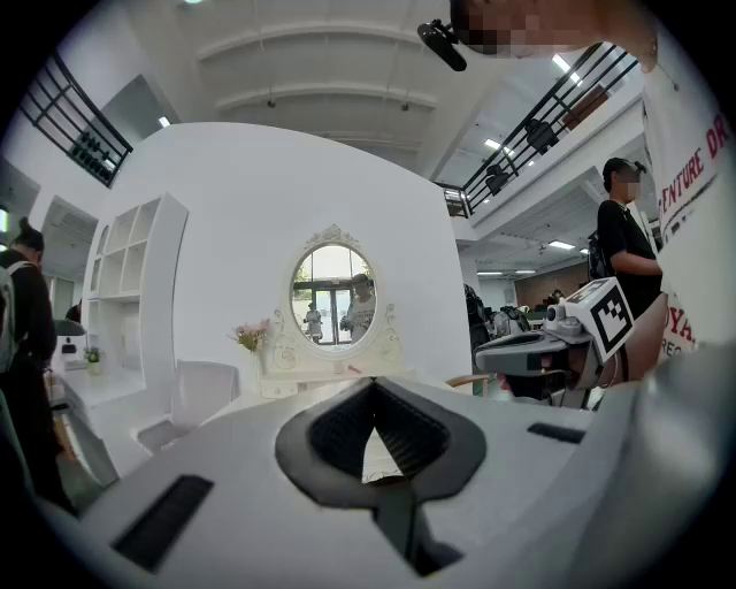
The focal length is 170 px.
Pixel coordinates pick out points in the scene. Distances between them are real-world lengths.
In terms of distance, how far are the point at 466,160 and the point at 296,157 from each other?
5.053 meters

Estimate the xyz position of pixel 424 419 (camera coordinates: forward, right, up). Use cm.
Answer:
(6.1, 2.3, -5.3)

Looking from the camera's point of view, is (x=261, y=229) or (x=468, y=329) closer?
(x=261, y=229)

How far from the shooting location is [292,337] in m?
0.833

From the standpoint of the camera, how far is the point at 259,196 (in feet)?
3.054

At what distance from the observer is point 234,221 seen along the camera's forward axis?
2.903ft

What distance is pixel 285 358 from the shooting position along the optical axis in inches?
31.79

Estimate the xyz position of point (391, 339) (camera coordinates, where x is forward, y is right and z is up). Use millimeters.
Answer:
(913, 118, -254)

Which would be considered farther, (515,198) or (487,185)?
(487,185)

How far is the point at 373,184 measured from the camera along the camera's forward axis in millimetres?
1068

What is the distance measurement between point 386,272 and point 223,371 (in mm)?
1091

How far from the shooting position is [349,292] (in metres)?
0.963

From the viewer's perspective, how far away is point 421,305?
3.240 feet

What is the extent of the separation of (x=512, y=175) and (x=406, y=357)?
3.675 m

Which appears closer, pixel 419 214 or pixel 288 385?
pixel 288 385

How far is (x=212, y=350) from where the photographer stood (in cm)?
76.3

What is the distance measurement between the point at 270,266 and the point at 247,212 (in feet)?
1.406

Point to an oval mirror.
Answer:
(331, 295)
